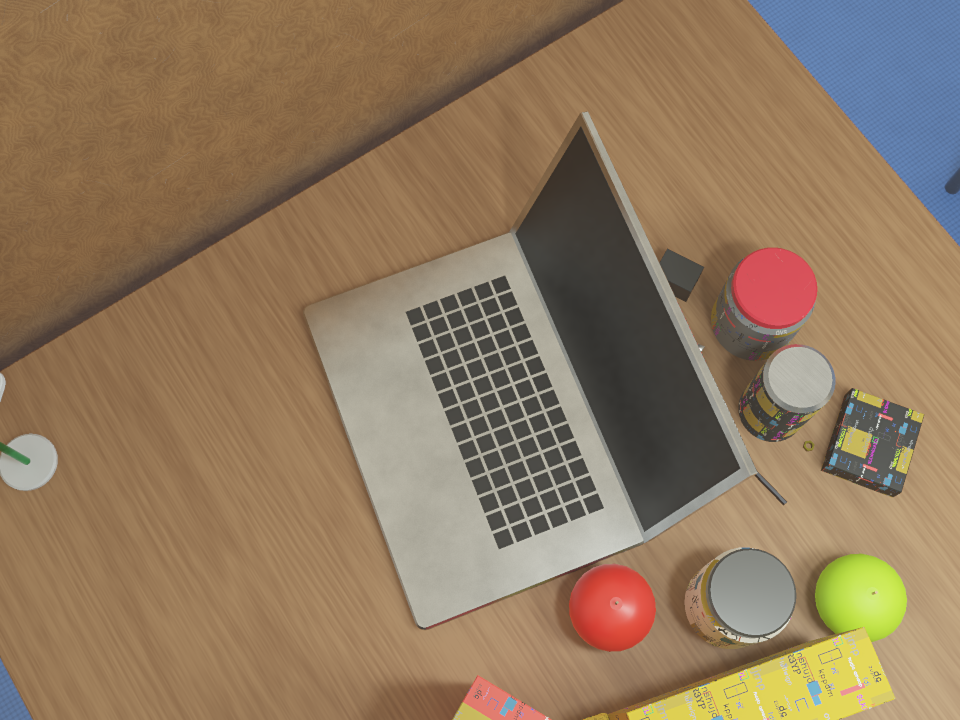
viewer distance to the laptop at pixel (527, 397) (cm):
117.1
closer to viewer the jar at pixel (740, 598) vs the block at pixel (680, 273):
jar
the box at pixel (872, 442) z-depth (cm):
113.7
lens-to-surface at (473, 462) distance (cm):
115.1
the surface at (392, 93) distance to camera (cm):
126.4
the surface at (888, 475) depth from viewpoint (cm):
112.7
